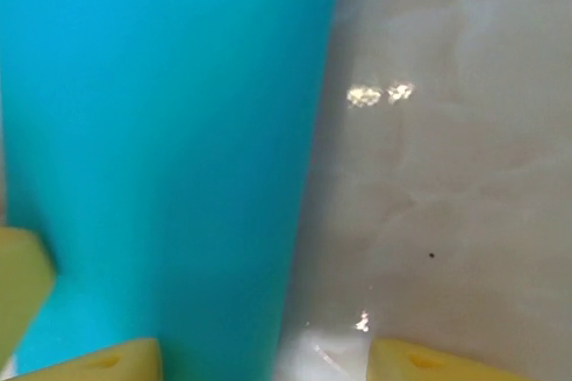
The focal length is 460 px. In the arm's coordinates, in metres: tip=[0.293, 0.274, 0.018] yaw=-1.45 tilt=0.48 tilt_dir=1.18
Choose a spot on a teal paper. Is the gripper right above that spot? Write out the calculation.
Teal paper: pixel (163, 26)
Where the gripper would land: (283, 336)
Offset right in the picture ≈ -0.025 m
Offset up in the picture ≈ 0.067 m
Picture right, in the arm's axes = (cos(yaw), sin(yaw)) = (cos(-1.45), sin(-1.45)) = (0.121, -0.993)
Picture up, in the arm's axes = (-sin(yaw), cos(yaw)) = (0.993, 0.121)
Move = offset right * picture right + offset up * picture up = -0.025 * (0.121, -0.993) + 0.067 * (0.993, 0.121) = (0.064, 0.033) m
New position = tip + move = (0.293, 0.274) + (0.064, 0.033) = (0.357, 0.307) m
Length of the move = sqrt(0.064^2 + 0.033^2) = 0.072 m
Lined up (within 0.02 m)? 0.072 >= 0.02, so no
